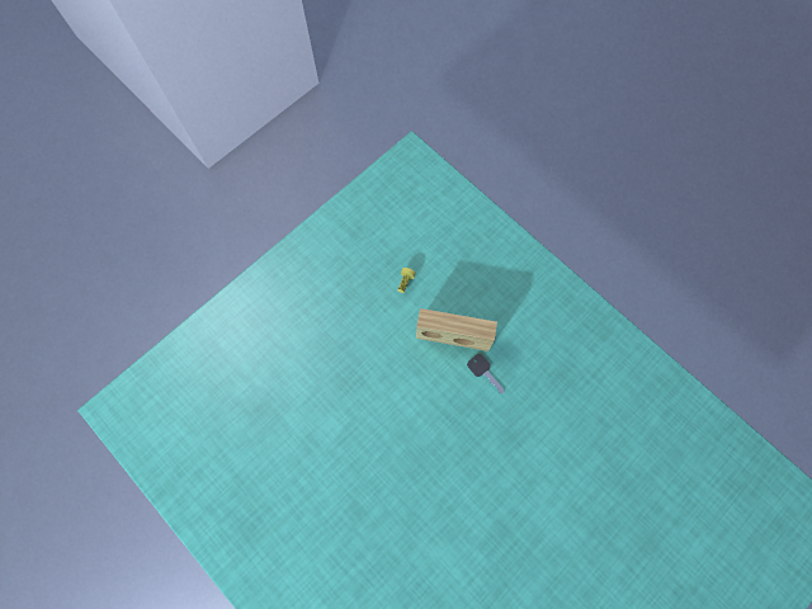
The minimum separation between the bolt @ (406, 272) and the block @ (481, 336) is 1.6 in.
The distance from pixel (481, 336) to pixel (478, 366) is 2.2 in.
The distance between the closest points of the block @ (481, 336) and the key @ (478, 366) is 0.2 in.
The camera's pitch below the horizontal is 71°.
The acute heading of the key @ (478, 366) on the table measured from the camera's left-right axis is 51°.
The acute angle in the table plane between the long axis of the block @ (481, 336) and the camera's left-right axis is 11°.
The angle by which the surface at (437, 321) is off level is 1°.
